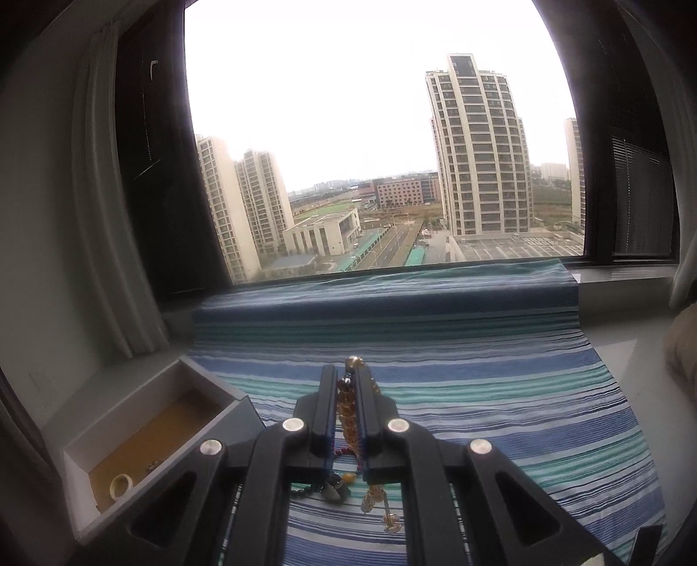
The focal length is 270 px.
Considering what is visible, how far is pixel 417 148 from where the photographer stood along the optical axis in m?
0.603

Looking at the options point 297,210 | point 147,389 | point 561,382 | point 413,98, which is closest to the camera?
point 561,382

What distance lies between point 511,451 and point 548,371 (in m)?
0.214

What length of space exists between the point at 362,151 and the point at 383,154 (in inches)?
2.29

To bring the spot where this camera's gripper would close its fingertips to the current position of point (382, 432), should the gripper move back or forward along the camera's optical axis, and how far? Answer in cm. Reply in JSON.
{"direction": "back", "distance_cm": 4.7}

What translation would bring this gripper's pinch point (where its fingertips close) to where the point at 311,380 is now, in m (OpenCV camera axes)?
(-0.075, 0.144, 0.447)

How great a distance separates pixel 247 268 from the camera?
0.887 m

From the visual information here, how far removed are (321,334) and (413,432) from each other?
0.627 metres

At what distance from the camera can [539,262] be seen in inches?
23.17

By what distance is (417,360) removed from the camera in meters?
0.565

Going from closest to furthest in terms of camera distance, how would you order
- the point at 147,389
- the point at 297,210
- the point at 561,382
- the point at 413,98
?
the point at 561,382
the point at 147,389
the point at 413,98
the point at 297,210

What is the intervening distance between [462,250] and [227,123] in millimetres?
834

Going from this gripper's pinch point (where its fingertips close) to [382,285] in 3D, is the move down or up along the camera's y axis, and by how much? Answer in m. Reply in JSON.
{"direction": "up", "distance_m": 0.072}

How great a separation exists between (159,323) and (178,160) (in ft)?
1.947

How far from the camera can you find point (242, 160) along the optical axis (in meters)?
0.727

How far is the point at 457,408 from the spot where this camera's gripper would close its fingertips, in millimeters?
383

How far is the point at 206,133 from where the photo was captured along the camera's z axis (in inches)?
27.51

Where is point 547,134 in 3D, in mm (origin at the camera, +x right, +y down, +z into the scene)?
(551, -450, 465)

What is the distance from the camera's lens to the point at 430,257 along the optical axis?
72.2cm

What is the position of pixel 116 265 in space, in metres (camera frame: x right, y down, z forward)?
(-0.815, -0.120, 0.695)

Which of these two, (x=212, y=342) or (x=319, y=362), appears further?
(x=212, y=342)

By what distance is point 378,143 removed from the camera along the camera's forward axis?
0.622 m

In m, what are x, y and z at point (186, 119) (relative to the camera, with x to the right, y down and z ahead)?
(-0.537, -0.610, 0.640)

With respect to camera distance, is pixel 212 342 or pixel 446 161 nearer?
pixel 446 161

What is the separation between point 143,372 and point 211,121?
891mm

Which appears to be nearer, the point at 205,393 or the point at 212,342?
the point at 205,393

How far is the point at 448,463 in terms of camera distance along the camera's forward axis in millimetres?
66
